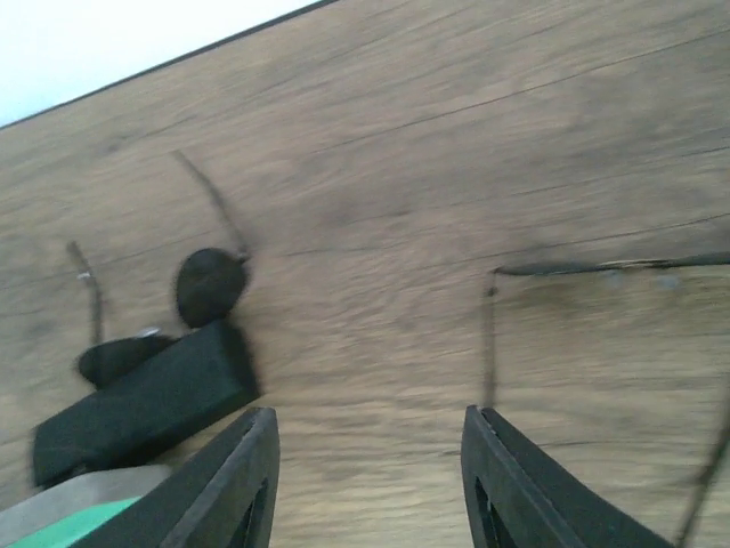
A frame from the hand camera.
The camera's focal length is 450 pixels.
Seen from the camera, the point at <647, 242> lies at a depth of 24.8 cm.
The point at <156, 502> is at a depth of 5.8 cm.
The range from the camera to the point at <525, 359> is 24.8 cm.
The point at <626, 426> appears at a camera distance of 22.0 cm.
